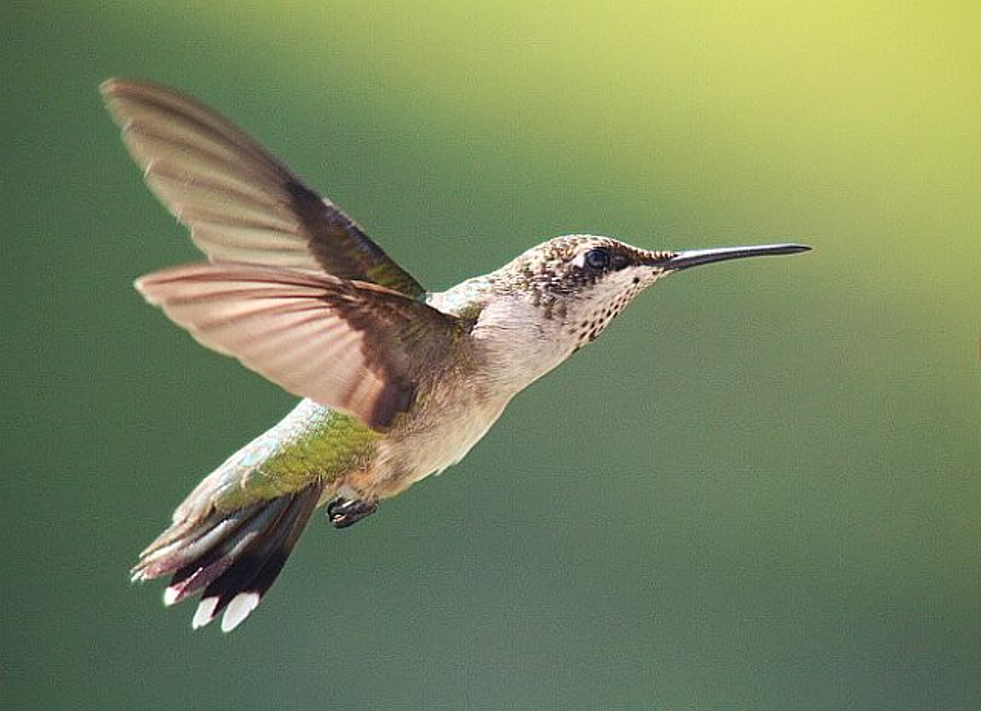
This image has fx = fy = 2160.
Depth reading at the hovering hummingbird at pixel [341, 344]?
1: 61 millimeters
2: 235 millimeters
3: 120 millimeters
2
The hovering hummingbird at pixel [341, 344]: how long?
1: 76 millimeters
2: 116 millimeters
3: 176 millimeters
1
